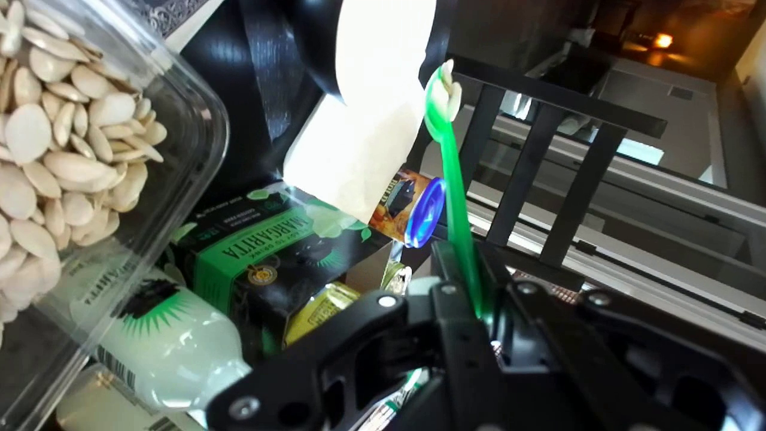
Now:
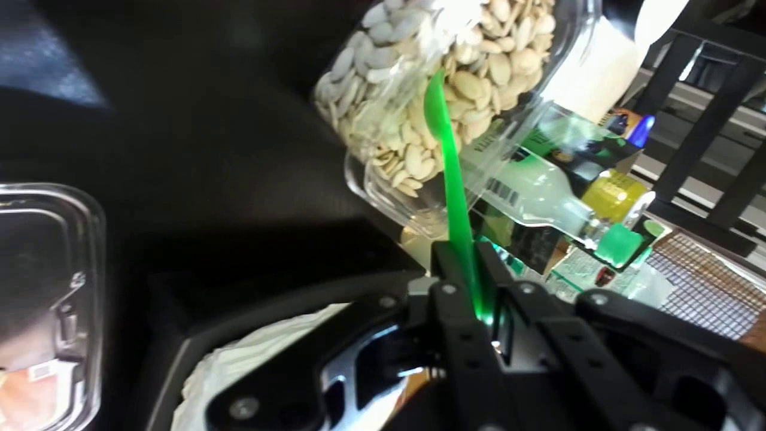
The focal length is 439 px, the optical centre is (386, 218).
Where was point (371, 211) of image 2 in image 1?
out of view
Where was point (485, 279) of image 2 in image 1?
on the gripper
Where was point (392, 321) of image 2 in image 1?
on the gripper
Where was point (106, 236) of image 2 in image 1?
out of view
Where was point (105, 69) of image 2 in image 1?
out of view
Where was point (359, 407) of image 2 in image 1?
moved
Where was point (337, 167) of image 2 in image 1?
out of view
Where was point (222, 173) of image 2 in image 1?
out of view
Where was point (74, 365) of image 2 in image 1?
out of view
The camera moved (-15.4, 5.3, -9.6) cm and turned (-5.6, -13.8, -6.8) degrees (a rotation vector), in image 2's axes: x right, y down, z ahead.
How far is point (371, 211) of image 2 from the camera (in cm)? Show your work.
Match in image 1: out of view, so can't triangulate
Estimated depth ~ 35.5 cm
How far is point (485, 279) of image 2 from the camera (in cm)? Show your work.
Match in image 1: it moves with the camera, so can't triangulate
Estimated depth ~ 14.8 cm
